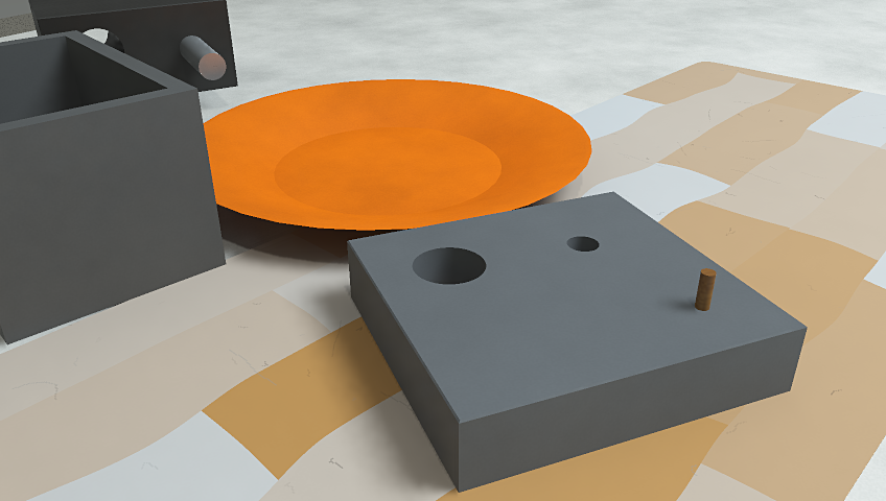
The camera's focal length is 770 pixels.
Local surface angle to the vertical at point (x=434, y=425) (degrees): 0
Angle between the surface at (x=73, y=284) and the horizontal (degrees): 90
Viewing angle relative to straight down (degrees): 61
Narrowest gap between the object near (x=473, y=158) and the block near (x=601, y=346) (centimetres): 0.7
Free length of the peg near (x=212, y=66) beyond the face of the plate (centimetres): 5.0
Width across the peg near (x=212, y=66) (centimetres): 1.6
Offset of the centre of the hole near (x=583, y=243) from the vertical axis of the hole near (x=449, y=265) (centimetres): 4.9
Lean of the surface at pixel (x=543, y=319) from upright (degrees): 90
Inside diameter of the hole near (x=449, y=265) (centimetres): 2.5
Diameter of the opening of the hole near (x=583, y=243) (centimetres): 1.1
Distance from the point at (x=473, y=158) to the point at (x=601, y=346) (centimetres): 19.4
